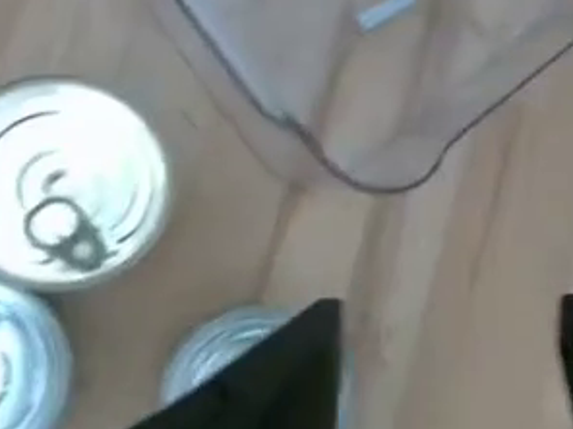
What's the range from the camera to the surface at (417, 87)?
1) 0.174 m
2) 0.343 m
2
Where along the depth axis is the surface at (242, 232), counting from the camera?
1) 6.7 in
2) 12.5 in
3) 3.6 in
2
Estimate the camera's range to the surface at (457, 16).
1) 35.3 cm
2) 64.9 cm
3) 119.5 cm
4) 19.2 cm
1
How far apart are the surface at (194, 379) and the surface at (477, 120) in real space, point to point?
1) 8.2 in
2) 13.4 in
1
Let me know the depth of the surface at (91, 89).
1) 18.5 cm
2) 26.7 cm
2
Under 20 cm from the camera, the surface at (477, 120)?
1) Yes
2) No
2
